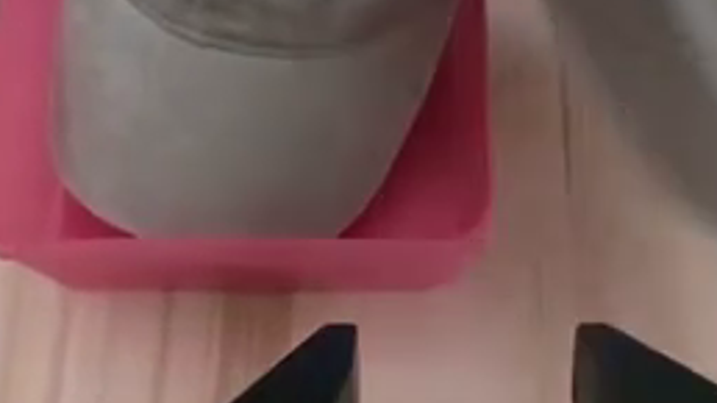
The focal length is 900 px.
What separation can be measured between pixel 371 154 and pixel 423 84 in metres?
0.03

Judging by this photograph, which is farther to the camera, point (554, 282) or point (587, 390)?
point (554, 282)

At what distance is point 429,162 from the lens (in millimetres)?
375

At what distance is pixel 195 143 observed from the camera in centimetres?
31.5

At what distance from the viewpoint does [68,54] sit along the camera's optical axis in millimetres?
336

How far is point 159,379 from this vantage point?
0.34 meters

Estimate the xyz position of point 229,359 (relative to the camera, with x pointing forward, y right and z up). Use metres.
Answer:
(0.345, -0.049, -0.061)

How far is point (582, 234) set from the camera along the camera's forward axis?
0.36 metres

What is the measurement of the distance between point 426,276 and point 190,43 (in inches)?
4.76

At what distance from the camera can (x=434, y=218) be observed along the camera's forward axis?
14.34 inches

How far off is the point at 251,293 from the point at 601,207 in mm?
146

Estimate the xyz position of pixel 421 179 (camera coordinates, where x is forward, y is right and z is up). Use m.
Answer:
(0.372, 0.026, 0.009)

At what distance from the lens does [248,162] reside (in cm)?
31.7

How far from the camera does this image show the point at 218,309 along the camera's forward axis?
0.35 meters

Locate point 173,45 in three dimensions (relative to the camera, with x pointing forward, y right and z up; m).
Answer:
(0.311, -0.063, 0.053)

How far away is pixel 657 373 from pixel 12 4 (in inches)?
12.57

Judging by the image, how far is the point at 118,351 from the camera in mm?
349

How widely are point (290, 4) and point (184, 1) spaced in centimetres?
3.6

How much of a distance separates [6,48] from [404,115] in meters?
0.15
